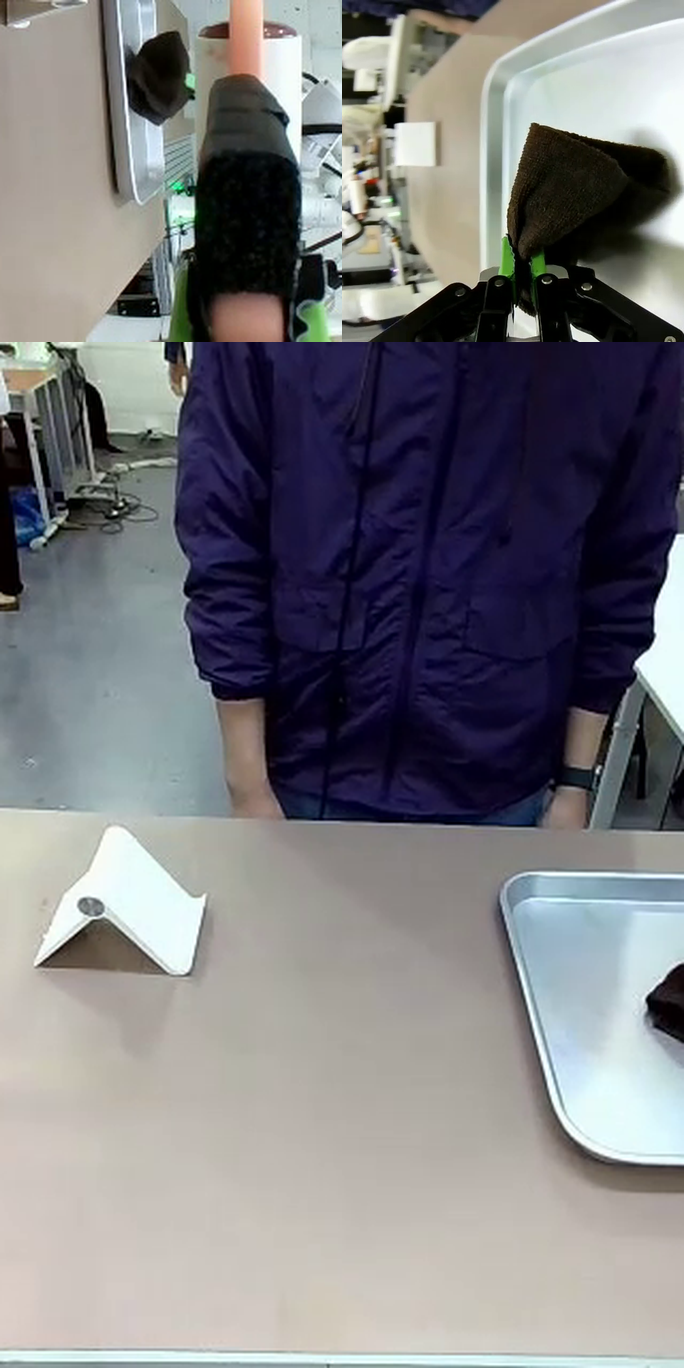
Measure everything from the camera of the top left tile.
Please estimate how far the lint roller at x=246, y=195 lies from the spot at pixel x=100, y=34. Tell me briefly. Around 77.9 cm.
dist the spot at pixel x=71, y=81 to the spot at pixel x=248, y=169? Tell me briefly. Close to 62.2 cm.
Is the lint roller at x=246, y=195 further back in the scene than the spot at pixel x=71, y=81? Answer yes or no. no
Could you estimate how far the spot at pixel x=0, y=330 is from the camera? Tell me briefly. It's about 48.9 cm away.
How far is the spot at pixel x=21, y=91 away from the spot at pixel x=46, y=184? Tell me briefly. About 10.4 cm apart.
